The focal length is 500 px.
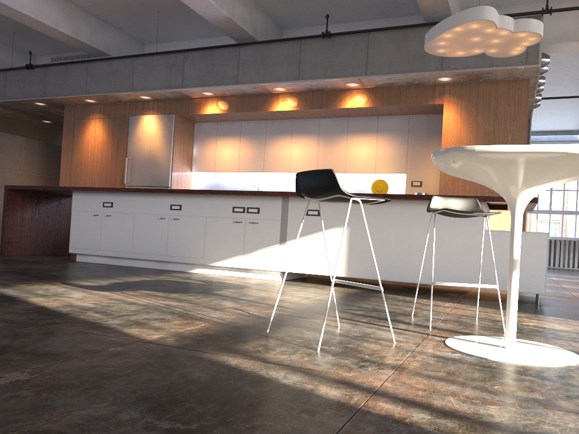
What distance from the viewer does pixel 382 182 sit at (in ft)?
24.6

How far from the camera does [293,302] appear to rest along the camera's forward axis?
3.80 metres

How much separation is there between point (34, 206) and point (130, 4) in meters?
3.45

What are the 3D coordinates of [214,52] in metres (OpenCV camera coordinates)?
(-1.49, -2.70, 7.73)

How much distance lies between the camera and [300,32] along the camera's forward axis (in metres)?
8.35

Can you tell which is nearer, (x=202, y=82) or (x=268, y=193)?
(x=268, y=193)

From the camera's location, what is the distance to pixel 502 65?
617 centimetres

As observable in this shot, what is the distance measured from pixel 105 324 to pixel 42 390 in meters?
1.07

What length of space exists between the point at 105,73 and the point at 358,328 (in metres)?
7.54

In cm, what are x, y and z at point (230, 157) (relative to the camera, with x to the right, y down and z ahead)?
(-140, -122, 875)

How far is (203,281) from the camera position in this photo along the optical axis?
4905 mm

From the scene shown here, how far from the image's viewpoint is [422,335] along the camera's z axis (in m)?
2.73

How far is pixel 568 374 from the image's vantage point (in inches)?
80.6

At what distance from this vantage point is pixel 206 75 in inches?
306

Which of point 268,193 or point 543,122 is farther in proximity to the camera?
point 543,122

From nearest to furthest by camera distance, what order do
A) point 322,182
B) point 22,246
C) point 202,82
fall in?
1. point 322,182
2. point 22,246
3. point 202,82

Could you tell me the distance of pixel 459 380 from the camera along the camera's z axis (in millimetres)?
1868

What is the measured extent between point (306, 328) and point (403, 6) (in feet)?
20.2

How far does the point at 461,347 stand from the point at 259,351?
1001 millimetres

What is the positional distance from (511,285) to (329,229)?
2865 mm

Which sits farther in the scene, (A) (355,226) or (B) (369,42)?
(B) (369,42)

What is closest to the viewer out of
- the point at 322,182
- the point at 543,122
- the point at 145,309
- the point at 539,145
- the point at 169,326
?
the point at 539,145

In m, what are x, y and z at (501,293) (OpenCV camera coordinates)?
(2.11, 0.72, 5.54)
